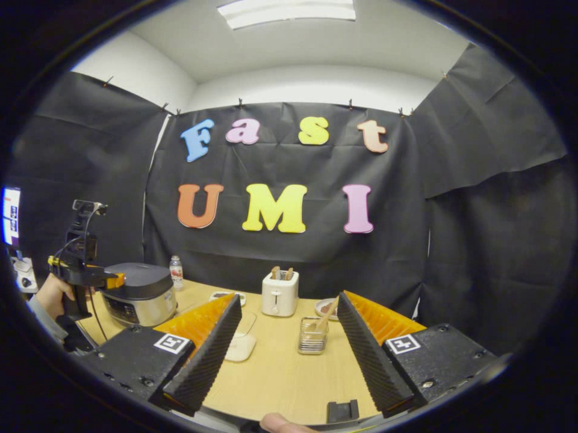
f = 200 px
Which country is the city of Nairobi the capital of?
Nairobi is the capital of Kenya.

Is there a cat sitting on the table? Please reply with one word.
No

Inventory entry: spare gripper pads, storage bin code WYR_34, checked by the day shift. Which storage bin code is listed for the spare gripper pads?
WYR_34

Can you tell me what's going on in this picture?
A fisheye view shows a gripper's two jaws over a wooden table with kitchen items, in front of a dark backdrop decorated with colorful letters.

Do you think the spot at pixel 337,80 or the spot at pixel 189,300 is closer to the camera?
spot at pixel 189,300

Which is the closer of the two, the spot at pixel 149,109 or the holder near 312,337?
holder near 312,337

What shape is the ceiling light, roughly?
Roughly rectangular

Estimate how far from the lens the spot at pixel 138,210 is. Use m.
1.128

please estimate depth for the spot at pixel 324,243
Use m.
1.026

